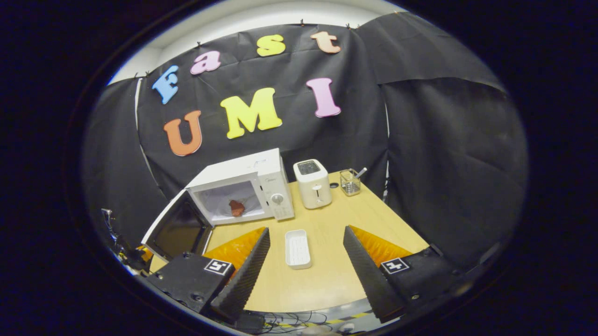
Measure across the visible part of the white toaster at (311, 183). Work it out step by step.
Physical size ≈ 12.2 cm
Opposite edges: (298, 187), (328, 179)
Size in pixels = sqrt((328 - 298)^2 + (187 - 179)^2) = 31 px
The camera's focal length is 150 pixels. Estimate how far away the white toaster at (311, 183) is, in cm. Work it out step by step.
Distance = focal length * physical size / size in pixels = 150 * 12.2 / 31 = 59.0 cm
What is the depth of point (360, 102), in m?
0.843
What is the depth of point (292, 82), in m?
0.792
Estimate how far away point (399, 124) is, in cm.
76.1
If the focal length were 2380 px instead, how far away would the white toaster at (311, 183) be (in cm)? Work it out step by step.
Distance = focal length * physical size / size in pixels = 2380 * 12.2 / 31 = 936.6 cm
